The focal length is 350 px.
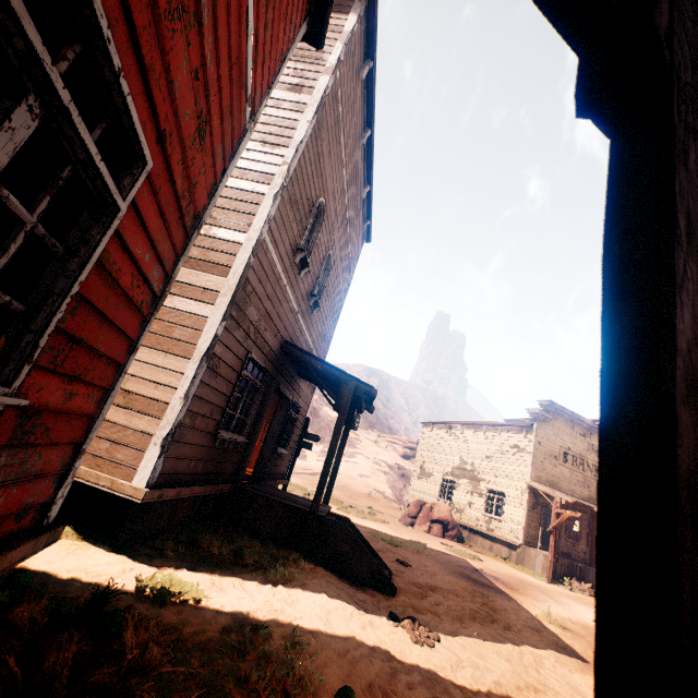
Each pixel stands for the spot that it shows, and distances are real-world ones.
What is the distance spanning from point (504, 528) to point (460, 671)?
17.0 metres

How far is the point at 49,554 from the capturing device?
3.64 m

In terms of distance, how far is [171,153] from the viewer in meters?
2.34

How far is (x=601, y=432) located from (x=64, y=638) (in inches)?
120

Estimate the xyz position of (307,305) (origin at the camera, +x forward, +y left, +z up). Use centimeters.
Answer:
(904, 109, 112)

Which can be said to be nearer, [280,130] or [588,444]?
[280,130]

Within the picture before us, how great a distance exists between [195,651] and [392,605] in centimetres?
433

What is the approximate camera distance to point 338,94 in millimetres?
7285

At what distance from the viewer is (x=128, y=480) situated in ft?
14.1

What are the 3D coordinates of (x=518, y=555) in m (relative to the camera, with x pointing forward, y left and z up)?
(17.72, -8.61, -10.49)

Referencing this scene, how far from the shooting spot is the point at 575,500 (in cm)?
1680

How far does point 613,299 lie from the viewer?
28.2 inches

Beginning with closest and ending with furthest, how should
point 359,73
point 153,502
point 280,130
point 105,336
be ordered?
1. point 105,336
2. point 153,502
3. point 280,130
4. point 359,73

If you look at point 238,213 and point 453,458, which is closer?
point 238,213

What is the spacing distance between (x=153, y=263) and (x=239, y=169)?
4003mm

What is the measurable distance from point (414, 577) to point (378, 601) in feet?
9.75

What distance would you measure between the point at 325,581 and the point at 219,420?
3.14m

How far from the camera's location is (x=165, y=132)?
216 cm

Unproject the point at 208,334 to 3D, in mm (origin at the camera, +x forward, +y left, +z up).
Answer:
(4891, 1964, 206)

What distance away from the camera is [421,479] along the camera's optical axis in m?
26.2

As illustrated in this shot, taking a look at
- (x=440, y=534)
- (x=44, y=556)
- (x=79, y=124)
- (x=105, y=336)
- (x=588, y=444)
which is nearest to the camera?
(x=79, y=124)

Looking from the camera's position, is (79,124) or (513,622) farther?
(513,622)

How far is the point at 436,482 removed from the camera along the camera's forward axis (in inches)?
972
